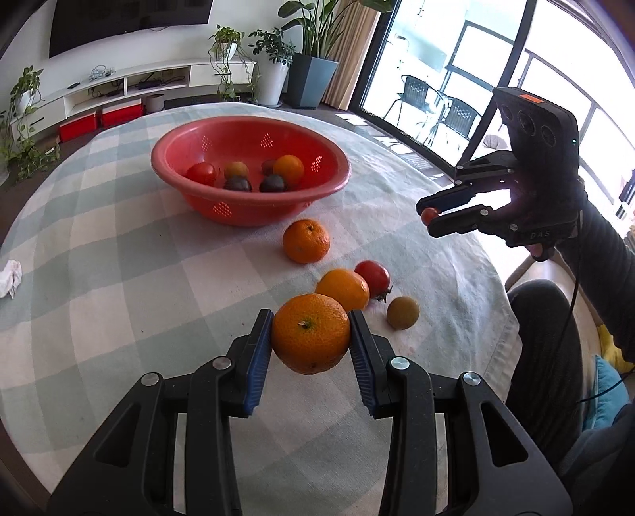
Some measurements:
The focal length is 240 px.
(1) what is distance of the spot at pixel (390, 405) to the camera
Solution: About 6.3 centimeters
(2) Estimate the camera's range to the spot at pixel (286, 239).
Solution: About 19.9 centimeters
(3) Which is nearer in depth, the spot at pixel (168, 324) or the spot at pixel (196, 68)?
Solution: The spot at pixel (168, 324)
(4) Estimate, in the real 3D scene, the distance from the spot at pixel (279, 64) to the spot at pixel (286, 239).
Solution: About 240.9 centimeters
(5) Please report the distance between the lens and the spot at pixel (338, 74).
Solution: About 230.0 centimeters
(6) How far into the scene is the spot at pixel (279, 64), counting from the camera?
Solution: About 178.9 centimeters
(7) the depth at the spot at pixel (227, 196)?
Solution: About 15.3 centimeters
